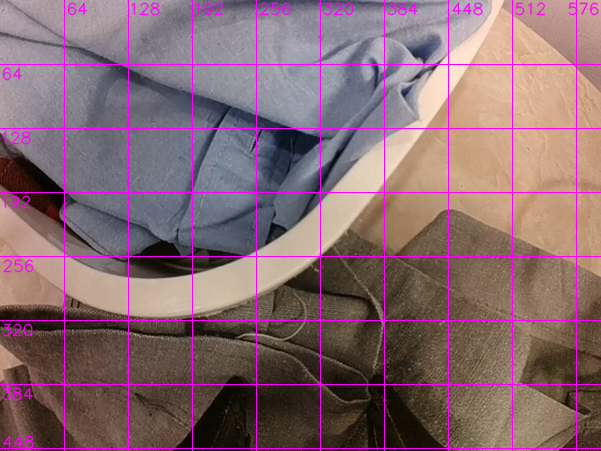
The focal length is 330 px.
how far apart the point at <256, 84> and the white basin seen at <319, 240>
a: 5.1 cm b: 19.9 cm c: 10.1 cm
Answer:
a
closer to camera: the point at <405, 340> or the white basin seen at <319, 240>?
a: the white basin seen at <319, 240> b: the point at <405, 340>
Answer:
a
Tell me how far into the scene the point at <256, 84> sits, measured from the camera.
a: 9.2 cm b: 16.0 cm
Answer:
a
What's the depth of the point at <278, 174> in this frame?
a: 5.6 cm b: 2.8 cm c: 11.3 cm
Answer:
c
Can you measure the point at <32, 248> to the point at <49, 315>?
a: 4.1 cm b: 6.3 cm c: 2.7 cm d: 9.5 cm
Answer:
a
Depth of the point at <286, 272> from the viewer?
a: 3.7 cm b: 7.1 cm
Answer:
b
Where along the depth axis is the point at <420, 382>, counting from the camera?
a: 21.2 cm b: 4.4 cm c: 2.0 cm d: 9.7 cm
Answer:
d
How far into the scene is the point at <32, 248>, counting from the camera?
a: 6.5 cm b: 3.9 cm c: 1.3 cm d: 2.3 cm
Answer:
a
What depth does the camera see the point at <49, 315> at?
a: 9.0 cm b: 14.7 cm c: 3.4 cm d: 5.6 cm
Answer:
a
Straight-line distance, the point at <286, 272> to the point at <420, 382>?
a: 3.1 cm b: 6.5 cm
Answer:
b
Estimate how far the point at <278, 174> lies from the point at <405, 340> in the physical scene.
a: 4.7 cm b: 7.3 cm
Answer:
b
